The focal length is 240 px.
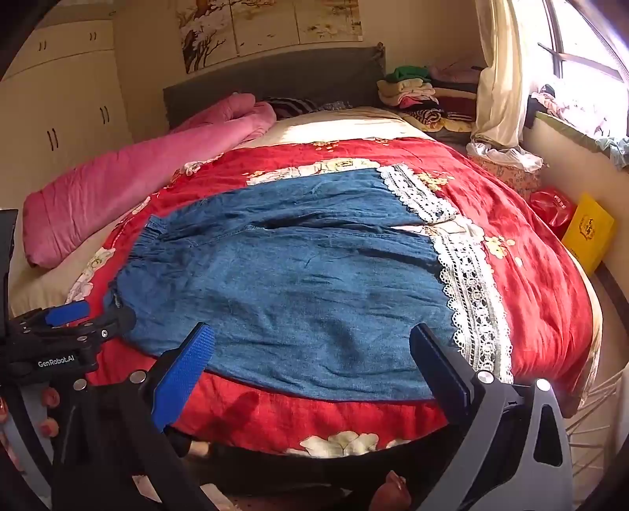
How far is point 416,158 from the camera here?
1.717 ft

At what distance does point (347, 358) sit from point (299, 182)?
33.7cm

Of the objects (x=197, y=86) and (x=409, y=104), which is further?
(x=197, y=86)

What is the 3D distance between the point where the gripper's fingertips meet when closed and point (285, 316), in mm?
94

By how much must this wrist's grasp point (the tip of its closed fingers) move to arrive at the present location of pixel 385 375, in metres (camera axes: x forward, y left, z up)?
(0.046, -0.059, -0.060)

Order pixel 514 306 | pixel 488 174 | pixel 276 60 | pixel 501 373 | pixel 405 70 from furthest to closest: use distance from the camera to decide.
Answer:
pixel 276 60 → pixel 405 70 → pixel 488 174 → pixel 514 306 → pixel 501 373

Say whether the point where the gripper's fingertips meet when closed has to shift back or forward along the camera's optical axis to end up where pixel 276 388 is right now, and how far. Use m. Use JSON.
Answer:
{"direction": "forward", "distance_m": 0.052}

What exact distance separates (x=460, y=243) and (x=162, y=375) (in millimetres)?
312

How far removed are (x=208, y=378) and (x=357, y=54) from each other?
2375 millimetres

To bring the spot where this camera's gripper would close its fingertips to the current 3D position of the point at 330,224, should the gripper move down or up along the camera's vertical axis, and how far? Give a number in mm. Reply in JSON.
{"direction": "up", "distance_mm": 80}

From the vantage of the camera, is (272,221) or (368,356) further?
(272,221)

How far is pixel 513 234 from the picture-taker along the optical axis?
0.268 metres

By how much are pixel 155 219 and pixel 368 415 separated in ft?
1.470

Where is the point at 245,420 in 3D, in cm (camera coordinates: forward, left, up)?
(17.6, 6.0, -14.6)

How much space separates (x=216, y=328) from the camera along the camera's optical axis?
0.707 ft

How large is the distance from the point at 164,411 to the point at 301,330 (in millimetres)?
152

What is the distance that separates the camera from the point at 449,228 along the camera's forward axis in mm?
305

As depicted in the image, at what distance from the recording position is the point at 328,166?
19.95 inches

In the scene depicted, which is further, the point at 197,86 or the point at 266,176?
the point at 197,86

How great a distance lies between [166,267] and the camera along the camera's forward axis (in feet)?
0.974

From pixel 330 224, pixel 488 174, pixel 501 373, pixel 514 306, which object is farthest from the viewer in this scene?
pixel 488 174

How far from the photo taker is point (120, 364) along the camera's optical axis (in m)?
0.197

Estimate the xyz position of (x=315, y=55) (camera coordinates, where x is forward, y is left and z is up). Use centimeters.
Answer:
(156.5, -3.1, 178.6)

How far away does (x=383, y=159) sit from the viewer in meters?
0.528

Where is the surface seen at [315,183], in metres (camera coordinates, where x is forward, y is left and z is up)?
(0.421, -0.005, 0.135)

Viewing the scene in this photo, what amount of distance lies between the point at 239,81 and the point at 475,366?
244.6cm

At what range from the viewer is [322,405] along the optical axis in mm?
177
